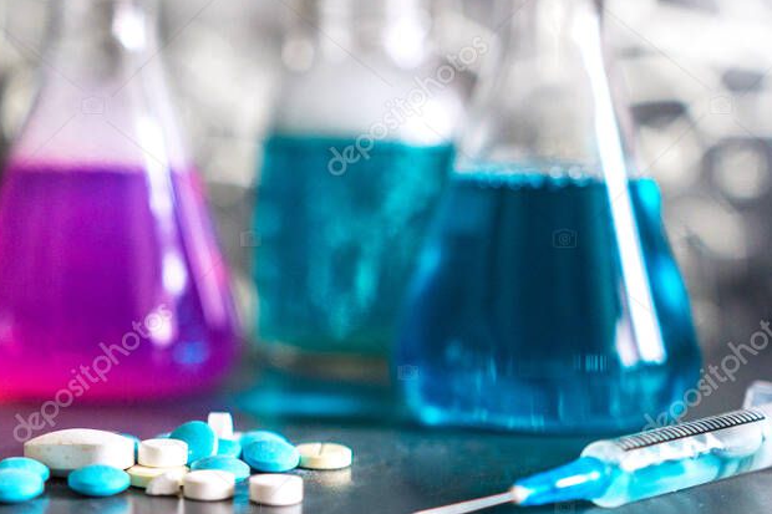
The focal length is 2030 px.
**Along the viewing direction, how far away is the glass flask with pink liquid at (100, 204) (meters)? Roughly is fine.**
0.40 m

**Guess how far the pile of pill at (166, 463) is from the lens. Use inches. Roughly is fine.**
13 in

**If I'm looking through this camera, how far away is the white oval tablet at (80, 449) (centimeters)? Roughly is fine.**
34 cm

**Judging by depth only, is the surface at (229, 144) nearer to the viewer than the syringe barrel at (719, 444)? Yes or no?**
no

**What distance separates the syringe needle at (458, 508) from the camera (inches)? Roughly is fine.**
13 in

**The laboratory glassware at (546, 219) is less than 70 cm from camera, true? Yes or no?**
yes

